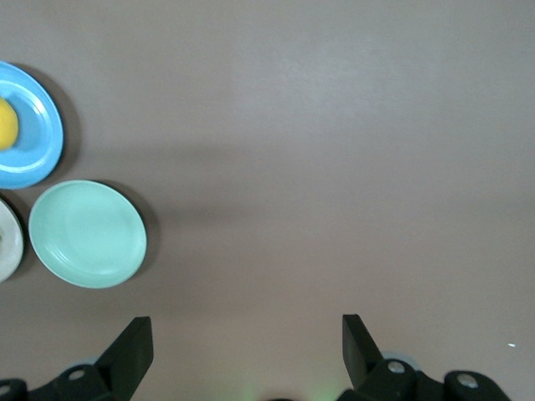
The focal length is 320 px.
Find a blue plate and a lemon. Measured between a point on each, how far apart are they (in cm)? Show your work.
Blue plate: at (39, 138), depth ≈ 51.9 cm
Lemon: at (5, 125), depth ≈ 47.8 cm
Gap in the image plane ≈ 2.4 cm
Depth gap = 51.9 - 47.8 = 4.1 cm
Distance = sqrt(gap in the image plane^2 + depth gap^2) = sqrt(2.4^2 + 4.1^2) = 4.8 cm
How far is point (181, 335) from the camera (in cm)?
64.0
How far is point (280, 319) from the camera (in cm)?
63.5
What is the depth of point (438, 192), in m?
0.570
